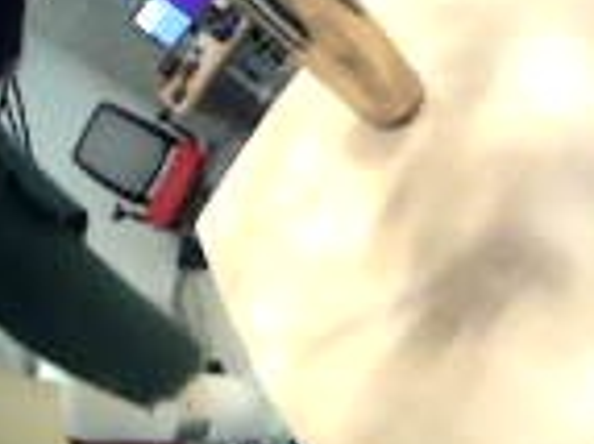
**Question:** Say whether the spot at pixel (513, 226) sits closer to the lens than the spot at pixel (234, 400) does.
**Answer:** yes

**Question:** Say whether the spot at pixel (400, 209) sits closer to the lens than the spot at pixel (537, 387) does.
**Answer:** no

**Question:** Say whether the spot at pixel (284, 197) sits closer to the lens than the spot at pixel (479, 205) does.
**Answer:** no

